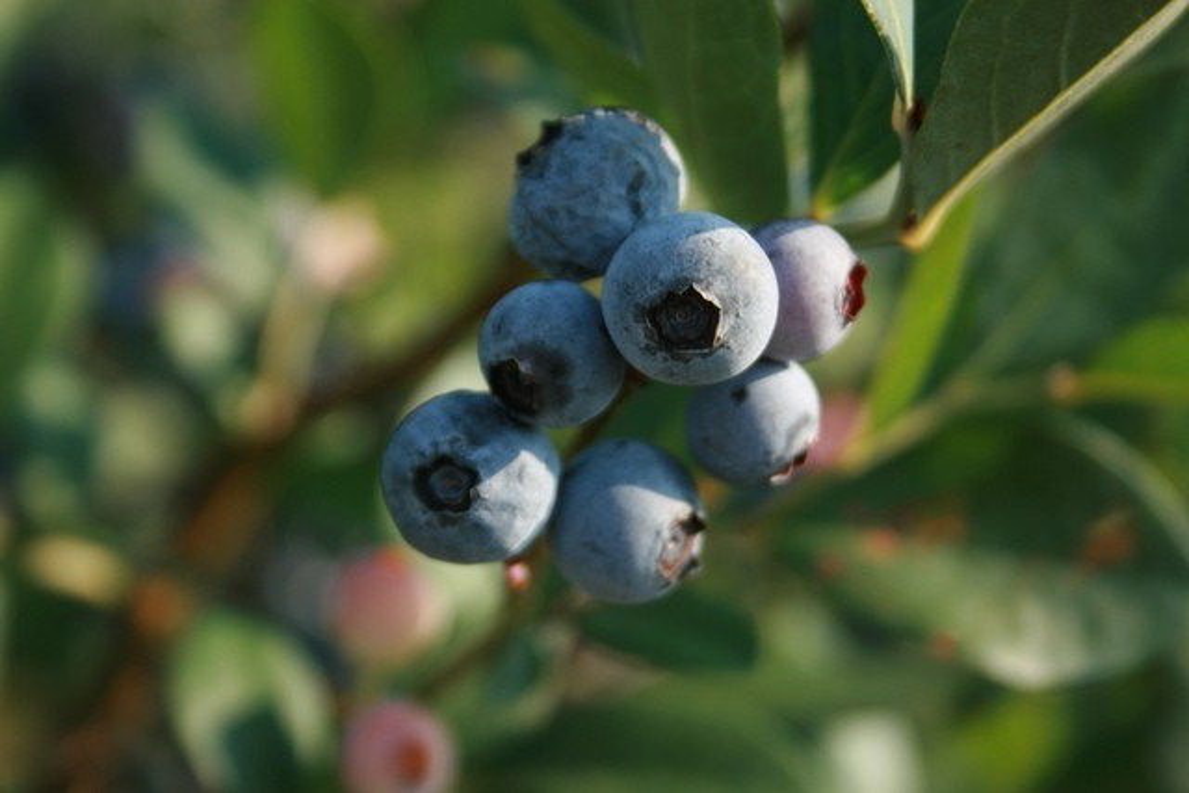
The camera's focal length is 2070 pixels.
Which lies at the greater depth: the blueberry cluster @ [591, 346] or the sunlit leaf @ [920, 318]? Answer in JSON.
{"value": "sunlit leaf"}
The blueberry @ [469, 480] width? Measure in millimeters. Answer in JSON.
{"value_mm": 14}
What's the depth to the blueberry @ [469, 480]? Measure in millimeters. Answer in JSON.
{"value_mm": 165}
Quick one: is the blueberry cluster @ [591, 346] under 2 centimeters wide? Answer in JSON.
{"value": false}
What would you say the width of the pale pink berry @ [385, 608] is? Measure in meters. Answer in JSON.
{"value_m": 0.013}
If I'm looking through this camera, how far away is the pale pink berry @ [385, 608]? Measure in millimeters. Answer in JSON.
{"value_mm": 240}
